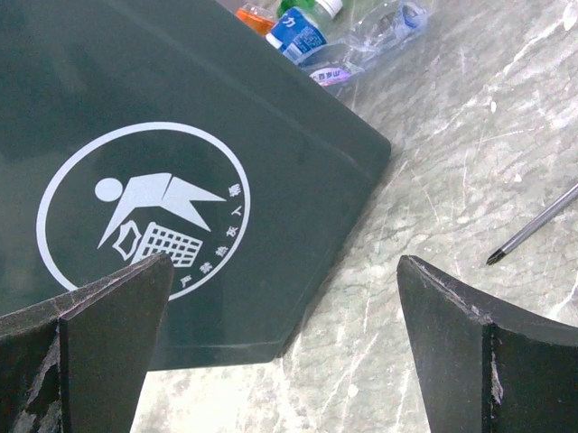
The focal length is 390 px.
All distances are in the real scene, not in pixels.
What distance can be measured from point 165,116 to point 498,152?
9.54 inches

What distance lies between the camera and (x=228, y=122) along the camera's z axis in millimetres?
249

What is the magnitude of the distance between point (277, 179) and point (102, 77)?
0.133 metres

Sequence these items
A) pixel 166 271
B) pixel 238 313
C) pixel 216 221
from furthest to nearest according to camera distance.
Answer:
1. pixel 238 313
2. pixel 216 221
3. pixel 166 271

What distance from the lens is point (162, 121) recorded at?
0.739 feet

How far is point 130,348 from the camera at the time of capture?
0.117 metres

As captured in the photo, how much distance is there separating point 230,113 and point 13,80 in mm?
112

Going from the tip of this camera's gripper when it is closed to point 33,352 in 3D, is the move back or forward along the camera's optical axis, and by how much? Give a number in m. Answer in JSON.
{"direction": "back", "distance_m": 0.074}

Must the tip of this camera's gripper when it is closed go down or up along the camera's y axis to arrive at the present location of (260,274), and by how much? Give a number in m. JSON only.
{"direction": "down", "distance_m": 0.030}

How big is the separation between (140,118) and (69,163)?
1.72 inches

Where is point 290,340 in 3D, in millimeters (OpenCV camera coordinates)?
(2, 129, 407)

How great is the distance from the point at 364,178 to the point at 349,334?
0.465 ft

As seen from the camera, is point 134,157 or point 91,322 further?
point 134,157

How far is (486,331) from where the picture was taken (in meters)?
0.079

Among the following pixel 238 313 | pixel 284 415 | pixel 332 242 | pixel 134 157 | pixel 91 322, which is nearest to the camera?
pixel 91 322

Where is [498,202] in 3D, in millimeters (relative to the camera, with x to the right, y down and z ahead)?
(156, -10, 286)

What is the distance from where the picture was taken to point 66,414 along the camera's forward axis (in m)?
0.086

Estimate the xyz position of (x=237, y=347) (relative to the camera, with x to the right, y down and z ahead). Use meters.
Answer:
(-0.046, 0.118, 0.353)

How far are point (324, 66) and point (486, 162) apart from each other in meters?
0.230

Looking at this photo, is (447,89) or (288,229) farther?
(447,89)

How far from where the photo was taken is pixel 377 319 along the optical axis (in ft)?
1.105

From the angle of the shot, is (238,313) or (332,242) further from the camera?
(332,242)

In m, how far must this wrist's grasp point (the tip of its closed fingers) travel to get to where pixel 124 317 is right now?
0.059

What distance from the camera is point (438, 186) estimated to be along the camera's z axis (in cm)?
32.7

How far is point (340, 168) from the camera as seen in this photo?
12.79 inches

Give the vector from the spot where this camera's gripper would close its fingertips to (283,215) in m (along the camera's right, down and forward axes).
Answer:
(-0.003, -0.019, 0.159)

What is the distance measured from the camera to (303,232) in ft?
1.082
